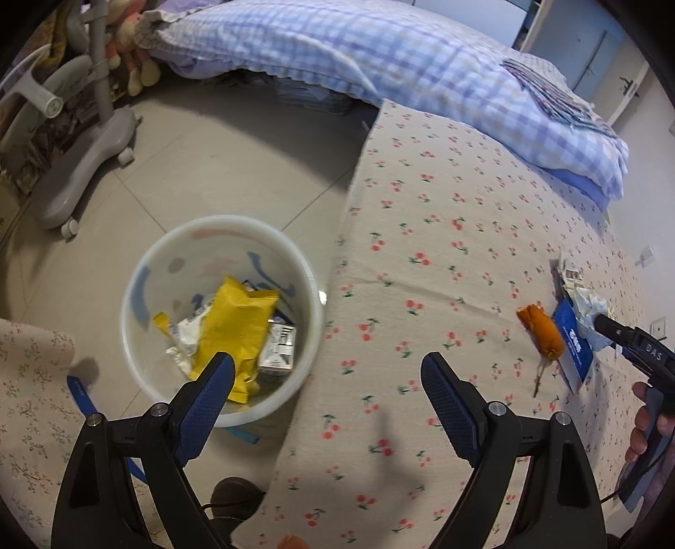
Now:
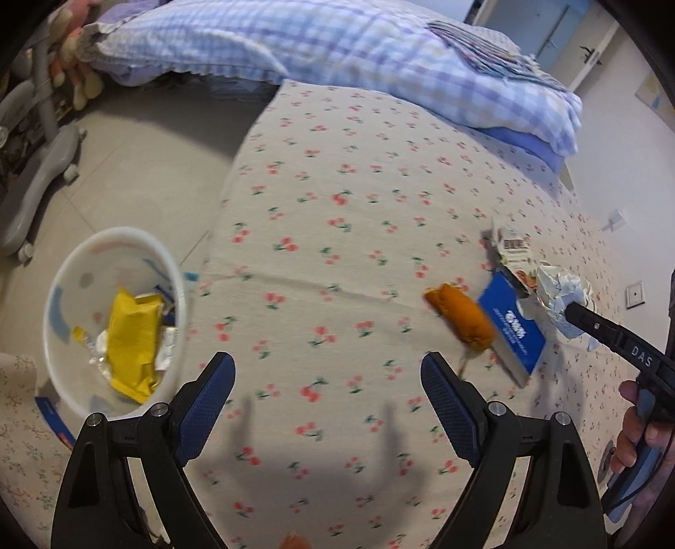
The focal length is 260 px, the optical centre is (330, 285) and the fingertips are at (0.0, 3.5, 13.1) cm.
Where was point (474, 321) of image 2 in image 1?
[552, 336]
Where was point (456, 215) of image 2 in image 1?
[535, 248]
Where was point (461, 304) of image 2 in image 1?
[543, 322]
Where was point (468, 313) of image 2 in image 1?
[548, 329]
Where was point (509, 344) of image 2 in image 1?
[571, 356]
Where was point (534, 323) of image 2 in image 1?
[586, 341]
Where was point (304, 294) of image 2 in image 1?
[438, 303]
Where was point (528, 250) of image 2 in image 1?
[582, 281]
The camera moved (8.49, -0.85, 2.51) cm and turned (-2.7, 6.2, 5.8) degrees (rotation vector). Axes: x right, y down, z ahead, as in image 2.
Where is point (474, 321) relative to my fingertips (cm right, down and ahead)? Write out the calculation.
In image 1: (552, 336)
Lens distortion: too large to triangulate
Estimated depth ≈ 17.4 cm
Right of the camera ≈ 10.9 cm
Down from the camera ≈ 2.7 cm
Offset = (right, down, depth) - fingertips = (10.9, 2.7, 17.4) - (0.0, 3.5, 13.1) = (10.9, -0.8, 4.3) cm
Between the fingers? no
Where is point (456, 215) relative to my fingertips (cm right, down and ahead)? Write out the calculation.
In image 1: (535, 248)
Lens distortion: too large to triangulate
Estimated depth ≈ 23.4 cm
Right of the camera ≈ 12.7 cm
Down from the camera ≈ -7.1 cm
Offset = (right, down, depth) - fingertips = (12.7, -7.1, 23.4) - (0.0, 3.5, 13.1) = (12.7, -10.6, 10.3) cm
Between the fingers? no
